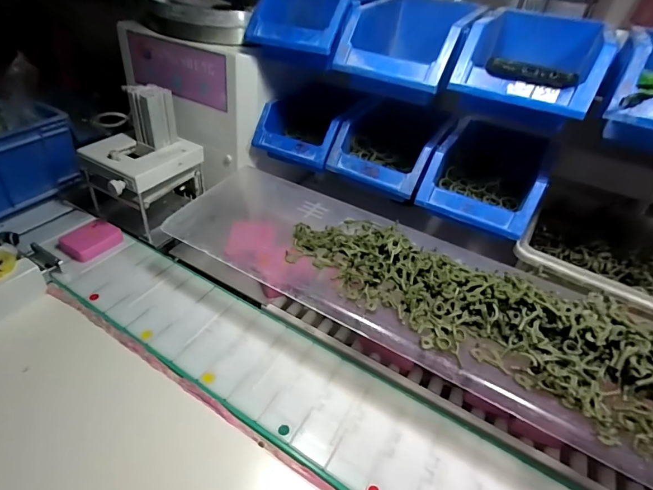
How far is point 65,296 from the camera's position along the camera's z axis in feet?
1.468

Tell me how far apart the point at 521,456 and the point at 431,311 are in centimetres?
16.5

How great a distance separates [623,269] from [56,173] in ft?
2.730

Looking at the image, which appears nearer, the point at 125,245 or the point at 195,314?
the point at 195,314

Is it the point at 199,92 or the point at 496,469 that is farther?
the point at 199,92

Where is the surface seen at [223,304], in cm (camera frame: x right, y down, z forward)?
(-13.1, 7.5, 47.2)

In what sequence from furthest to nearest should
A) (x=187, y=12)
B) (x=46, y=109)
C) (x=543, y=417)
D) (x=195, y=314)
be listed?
1. (x=46, y=109)
2. (x=187, y=12)
3. (x=195, y=314)
4. (x=543, y=417)

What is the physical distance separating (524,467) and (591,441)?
91 millimetres

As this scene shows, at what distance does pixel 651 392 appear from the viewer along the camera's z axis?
324 millimetres

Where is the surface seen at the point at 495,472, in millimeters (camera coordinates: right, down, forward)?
(152, 207, 365)

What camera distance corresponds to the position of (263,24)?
473 mm

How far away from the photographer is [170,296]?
471mm

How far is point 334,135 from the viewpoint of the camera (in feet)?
1.696

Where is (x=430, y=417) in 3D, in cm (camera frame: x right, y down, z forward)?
(10.3, 17.3, 39.8)

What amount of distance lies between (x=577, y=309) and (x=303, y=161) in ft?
1.141

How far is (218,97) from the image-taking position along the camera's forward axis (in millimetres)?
534

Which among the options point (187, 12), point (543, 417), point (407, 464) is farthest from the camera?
point (187, 12)

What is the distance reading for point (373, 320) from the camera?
371 mm

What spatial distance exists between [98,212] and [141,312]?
22.9cm

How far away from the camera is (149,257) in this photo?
1.704 ft

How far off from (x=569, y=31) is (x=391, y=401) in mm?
464

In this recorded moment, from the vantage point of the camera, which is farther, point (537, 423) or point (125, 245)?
point (125, 245)

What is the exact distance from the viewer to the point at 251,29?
474 mm
